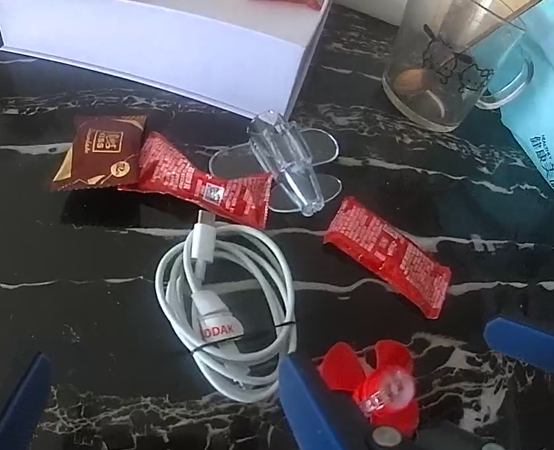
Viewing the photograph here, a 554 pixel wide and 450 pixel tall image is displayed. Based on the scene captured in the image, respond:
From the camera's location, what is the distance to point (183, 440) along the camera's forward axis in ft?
0.44

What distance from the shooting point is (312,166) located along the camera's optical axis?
22.1 cm

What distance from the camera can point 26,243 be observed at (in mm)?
158

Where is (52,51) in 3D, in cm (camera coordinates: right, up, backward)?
(-14.7, 12.5, -22.7)

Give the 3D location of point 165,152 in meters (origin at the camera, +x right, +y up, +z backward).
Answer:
(-0.054, 0.037, -0.190)

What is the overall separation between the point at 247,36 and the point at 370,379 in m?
0.17

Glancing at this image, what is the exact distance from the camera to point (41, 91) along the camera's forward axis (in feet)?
0.70

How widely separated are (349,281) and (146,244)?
98 millimetres

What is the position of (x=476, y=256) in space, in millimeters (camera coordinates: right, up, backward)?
(127, -17, -229)

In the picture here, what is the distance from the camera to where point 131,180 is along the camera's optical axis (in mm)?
175

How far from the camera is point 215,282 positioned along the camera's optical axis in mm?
173

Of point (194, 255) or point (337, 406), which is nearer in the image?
point (337, 406)

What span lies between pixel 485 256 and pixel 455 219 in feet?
0.10

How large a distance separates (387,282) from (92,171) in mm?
155

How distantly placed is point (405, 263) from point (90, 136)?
17.3 cm

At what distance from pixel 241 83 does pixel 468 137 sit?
0.647 feet

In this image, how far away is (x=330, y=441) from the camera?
0.08 meters

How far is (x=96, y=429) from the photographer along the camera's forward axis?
0.12m

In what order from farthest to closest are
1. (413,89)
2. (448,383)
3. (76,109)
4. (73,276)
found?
(413,89) → (76,109) → (448,383) → (73,276)

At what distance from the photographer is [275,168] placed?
20.2 centimetres

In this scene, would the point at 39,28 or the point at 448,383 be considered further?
the point at 39,28

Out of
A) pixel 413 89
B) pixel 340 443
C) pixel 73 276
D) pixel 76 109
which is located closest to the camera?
pixel 340 443

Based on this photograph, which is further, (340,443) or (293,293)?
(293,293)
